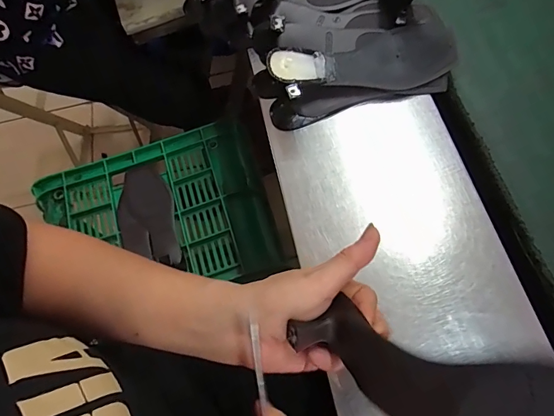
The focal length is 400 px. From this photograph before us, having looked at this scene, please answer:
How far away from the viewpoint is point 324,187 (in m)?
0.435

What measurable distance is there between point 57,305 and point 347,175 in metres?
0.296

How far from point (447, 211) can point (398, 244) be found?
6.4 centimetres

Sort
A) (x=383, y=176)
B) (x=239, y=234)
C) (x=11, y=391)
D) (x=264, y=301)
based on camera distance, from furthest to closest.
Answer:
1. (x=239, y=234)
2. (x=383, y=176)
3. (x=264, y=301)
4. (x=11, y=391)

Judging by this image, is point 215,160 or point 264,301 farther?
point 215,160

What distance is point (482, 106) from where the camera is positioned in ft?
1.570

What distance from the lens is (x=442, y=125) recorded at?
0.451 meters

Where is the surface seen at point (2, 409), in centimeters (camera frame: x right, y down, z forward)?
(-12.4, 9.1, 18.4)

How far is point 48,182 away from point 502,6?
78.6 cm

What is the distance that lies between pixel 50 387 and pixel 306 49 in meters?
0.401

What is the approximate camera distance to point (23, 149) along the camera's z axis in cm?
167.8

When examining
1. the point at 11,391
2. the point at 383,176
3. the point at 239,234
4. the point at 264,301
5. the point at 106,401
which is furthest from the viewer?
the point at 239,234

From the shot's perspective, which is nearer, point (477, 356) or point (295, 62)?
point (477, 356)

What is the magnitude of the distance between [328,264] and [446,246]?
0.556 feet

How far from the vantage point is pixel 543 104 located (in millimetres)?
471

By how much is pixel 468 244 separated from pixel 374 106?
0.613ft

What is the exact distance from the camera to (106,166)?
29.26 inches

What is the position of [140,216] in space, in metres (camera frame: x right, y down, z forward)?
(-0.237, 0.015, 0.699)

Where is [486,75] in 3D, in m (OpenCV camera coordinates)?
(0.260, -0.164, 0.492)

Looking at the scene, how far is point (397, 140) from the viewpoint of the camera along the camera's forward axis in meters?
0.446

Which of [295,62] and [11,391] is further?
[295,62]

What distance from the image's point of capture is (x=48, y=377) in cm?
20.8

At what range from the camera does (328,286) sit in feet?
0.915
